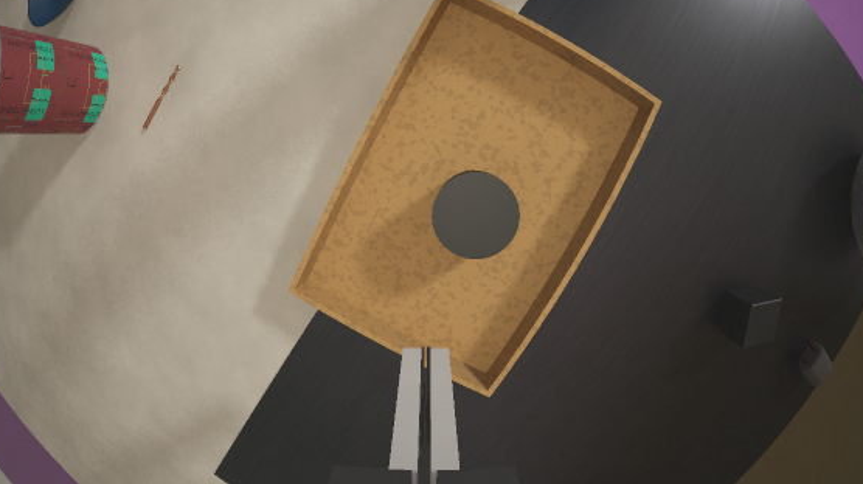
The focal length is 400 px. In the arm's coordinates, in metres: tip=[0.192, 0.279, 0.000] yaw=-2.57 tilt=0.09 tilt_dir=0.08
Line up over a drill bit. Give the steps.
Drill bit: at (160, 98)
Where the gripper would land: (438, 292)
Offset right in the image ≈ -0.191 m
Offset up in the image ≈ 0.125 m
Image right, in the arm's axes = (cos(yaw), sin(yaw)) = (cos(-2.57), sin(-2.57)) = (-0.841, -0.541)
Image up, in the arm's axes = (-sin(yaw), cos(yaw)) = (0.541, -0.841)
Move = offset right · image right + offset up · image up = -0.191 · (-0.841, -0.541) + 0.125 · (0.541, -0.841) = (0.228, -0.002) m
New position = tip + move = (0.192, 0.279) + (0.228, -0.002) = (0.420, 0.277) m
Length of the move = √(0.228² + (-0.002)²) = 0.228 m
Lined up already (within 0.02 m)? 0.228 ≥ 0.02, so no
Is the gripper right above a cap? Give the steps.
Cap: at (475, 214)
Where the gripper would land: (438, 292)
Offset right in the image ≈ 0.019 m
Offset up in the image ≈ 0.050 m
Image right, in the arm's axes = (cos(yaw), sin(yaw)) = (cos(-2.57), sin(-2.57)) = (-0.841, -0.541)
Image up, in the arm's axes = (-sin(yaw), cos(yaw)) = (0.541, -0.841)
Move = offset right · image right + offset up · image up = 0.019 · (-0.841, -0.541) + 0.050 · (0.541, -0.841) = (0.011, -0.052) m
New position = tip + move = (0.192, 0.279) + (0.011, -0.052) = (0.203, 0.227) m
Length of the move = √(0.011² + (-0.052)²) = 0.053 m
Lined up (within 0.02 m)? 0.053 ≥ 0.02, so no
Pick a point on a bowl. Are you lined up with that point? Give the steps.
Bowl: at (862, 200)
Where the gripper would land: (438, 292)
Offset right in the image ≈ 0.312 m
Offset up in the image ≈ 0.061 m
Image right, in the arm's axes = (cos(yaw), sin(yaw)) = (cos(-2.57), sin(-2.57)) = (-0.841, -0.541)
Image up, in the arm's axes = (-sin(yaw), cos(yaw)) = (0.541, -0.841)
Move = offset right · image right + offset up · image up = 0.312 · (-0.841, -0.541) + 0.061 · (0.541, -0.841) = (-0.229, -0.220) m
New position = tip + move = (0.192, 0.279) + (-0.229, -0.220) = (-0.037, 0.059) m
Length of the move = √((-0.229)² + (-0.220)²) = 0.318 m
Lined up (within 0.02 m)? 0.318 ≥ 0.02, so no
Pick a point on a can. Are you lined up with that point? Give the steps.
Can: at (31, 84)
Where the gripper would land: (438, 292)
Offset right in the image ≈ -0.252 m
Offset up in the image ≈ 0.137 m
Image right, in the arm's axes = (cos(yaw), sin(yaw)) = (cos(-2.57), sin(-2.57)) = (-0.841, -0.541)
Image up, in the arm's axes = (-sin(yaw), cos(yaw)) = (0.541, -0.841)
Move = offset right · image right + offset up · image up = -0.252 · (-0.841, -0.541) + 0.137 · (0.541, -0.841) = (0.286, 0.021) m
New position = tip + move = (0.192, 0.279) + (0.286, 0.021) = (0.478, 0.300) m
Length of the move = √(0.286² + 0.021²) = 0.287 m
Lined up (within 0.02 m)? 0.287 ≥ 0.02, so no
